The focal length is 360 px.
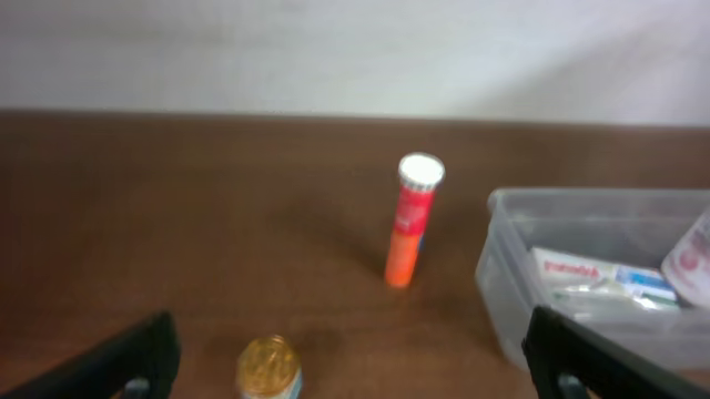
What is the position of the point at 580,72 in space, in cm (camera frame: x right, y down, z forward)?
(38.1, -21.6, 60.5)

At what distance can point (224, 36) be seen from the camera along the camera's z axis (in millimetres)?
537

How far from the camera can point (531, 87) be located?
2.022ft

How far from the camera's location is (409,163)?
283 mm

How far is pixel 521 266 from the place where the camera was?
267 millimetres

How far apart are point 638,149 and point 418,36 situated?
421 millimetres

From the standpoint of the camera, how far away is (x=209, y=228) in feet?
1.335

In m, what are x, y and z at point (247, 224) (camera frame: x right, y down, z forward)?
(-0.125, 0.028, 0.417)

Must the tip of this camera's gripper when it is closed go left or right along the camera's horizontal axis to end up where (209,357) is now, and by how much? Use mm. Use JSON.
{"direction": "left", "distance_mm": 119}

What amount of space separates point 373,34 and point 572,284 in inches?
17.03

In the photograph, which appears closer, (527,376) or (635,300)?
(527,376)

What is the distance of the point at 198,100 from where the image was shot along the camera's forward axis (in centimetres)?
59.5

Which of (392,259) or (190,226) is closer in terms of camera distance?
(392,259)

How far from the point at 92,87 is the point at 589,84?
82.9cm

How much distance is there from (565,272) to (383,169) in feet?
0.873

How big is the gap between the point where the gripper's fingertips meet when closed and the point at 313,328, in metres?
0.240

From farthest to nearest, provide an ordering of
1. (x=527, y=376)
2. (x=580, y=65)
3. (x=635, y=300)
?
1. (x=580, y=65)
2. (x=635, y=300)
3. (x=527, y=376)

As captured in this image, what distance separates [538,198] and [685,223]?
0.559ft

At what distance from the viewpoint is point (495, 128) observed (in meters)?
0.636

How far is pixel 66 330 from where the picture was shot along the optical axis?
304 mm

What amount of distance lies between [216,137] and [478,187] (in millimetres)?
399

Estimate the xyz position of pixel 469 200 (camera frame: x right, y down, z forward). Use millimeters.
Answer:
(150, 0, 474)

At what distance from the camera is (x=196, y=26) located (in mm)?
526

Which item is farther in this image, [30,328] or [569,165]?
[569,165]

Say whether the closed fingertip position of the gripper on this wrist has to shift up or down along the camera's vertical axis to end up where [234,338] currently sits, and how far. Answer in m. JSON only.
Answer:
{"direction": "down", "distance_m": 0.085}

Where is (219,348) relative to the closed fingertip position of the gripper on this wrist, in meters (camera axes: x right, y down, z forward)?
(-0.113, 0.090, 0.204)

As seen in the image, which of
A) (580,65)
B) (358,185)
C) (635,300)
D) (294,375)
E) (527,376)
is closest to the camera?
(294,375)
